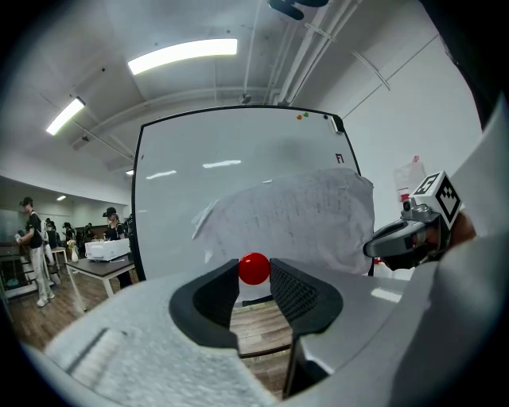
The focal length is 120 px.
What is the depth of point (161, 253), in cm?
32.9
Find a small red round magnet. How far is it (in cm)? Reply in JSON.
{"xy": [253, 269], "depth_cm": 9.6}
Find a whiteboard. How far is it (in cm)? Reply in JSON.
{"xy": [207, 151], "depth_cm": 39.2}
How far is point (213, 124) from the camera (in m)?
0.408
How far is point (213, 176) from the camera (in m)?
0.383
